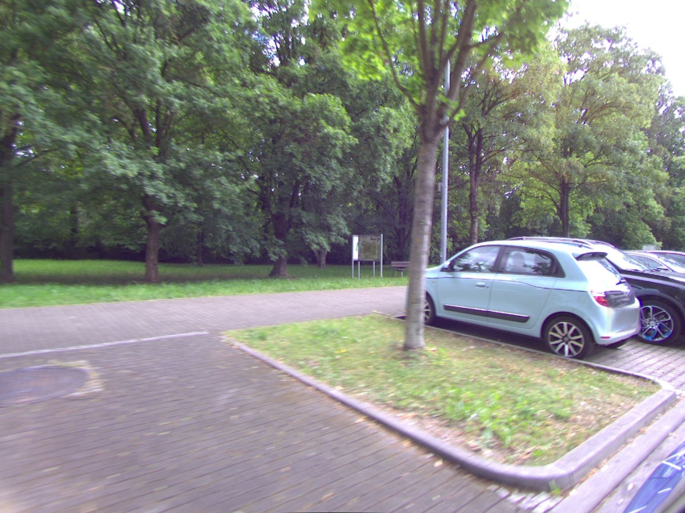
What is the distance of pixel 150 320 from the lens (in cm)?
648

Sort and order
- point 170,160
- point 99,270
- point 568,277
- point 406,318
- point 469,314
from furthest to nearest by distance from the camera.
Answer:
point 99,270, point 170,160, point 406,318, point 469,314, point 568,277

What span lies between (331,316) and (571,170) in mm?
19184

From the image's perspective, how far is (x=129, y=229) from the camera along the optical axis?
28880 millimetres

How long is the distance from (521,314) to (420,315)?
6.22 ft

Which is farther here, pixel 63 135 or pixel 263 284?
pixel 263 284

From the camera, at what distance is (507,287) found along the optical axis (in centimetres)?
639

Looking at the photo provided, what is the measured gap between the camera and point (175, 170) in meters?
12.9

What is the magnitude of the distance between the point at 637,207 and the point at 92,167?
49.3 metres

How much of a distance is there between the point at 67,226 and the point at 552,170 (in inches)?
1194

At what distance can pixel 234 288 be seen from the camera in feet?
34.2

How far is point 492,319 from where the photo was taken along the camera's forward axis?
6.58 meters

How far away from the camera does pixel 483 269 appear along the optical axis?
6856 mm

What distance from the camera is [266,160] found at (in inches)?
493

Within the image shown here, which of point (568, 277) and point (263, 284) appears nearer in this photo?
point (568, 277)

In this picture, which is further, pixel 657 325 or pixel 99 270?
pixel 99 270

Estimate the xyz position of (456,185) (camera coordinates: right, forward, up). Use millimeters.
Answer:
(7225, 27083, 4320)

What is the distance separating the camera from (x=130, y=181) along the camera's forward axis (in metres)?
10.5

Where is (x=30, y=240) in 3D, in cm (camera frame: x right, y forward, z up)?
(-2400, 3219, 117)

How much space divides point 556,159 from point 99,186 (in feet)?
68.8

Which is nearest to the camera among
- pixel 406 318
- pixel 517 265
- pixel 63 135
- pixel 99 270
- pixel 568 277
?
pixel 568 277

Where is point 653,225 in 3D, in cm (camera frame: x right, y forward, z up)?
(3159, 4383, 311)

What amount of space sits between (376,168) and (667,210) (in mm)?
48712
